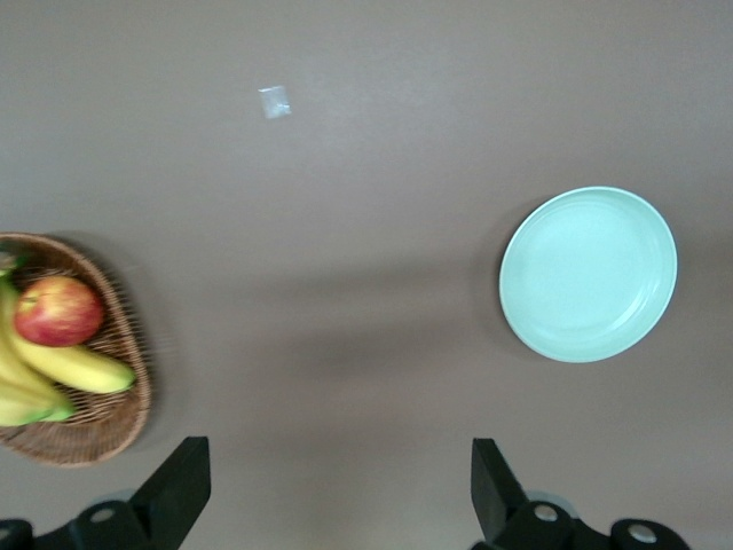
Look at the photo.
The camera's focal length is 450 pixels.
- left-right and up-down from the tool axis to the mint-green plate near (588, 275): right by 10.2 inches, then up by 1.5 inches
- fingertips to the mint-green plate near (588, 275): 17.1 inches
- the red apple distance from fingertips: 16.2 inches
